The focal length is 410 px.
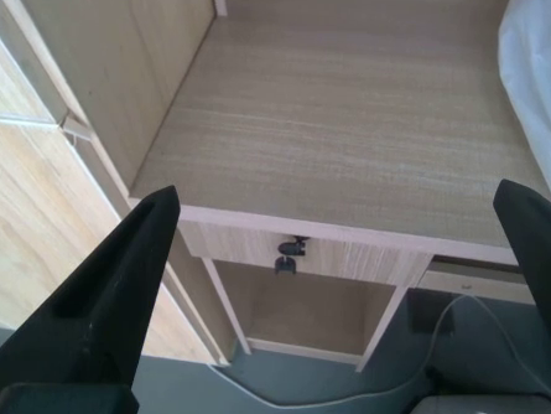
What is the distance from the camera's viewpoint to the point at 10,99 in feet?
0.95

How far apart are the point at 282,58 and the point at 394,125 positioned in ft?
0.56

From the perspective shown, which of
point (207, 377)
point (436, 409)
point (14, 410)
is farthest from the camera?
point (207, 377)

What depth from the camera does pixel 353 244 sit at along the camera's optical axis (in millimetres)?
417

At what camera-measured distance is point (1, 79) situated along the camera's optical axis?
0.907 feet

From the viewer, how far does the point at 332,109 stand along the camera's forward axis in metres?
0.46

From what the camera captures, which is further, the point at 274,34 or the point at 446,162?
the point at 274,34

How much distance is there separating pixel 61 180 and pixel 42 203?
0.06 metres

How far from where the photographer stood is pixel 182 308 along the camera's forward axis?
62.1 centimetres

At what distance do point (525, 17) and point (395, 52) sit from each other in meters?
0.15

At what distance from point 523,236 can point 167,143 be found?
14.97 inches

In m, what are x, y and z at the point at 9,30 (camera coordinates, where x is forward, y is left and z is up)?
(0.252, 0.158, 0.105)

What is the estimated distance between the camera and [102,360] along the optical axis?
3.31 inches

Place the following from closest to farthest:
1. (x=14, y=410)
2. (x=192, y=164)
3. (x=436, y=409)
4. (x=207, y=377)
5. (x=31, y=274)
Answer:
(x=14, y=410) < (x=192, y=164) < (x=31, y=274) < (x=436, y=409) < (x=207, y=377)

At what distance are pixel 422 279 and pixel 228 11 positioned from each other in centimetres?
44.1

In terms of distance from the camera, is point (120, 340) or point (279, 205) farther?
point (279, 205)

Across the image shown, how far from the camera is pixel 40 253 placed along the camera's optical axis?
520 mm

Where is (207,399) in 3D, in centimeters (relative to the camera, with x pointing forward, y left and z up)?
(92.7, 15.3, -44.0)

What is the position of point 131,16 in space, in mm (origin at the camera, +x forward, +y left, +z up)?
(368, 126, 168)

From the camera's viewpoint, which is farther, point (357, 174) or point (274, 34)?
point (274, 34)

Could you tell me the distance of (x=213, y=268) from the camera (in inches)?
22.77

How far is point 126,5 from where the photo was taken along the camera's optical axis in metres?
0.36

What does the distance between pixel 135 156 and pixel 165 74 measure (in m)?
0.10
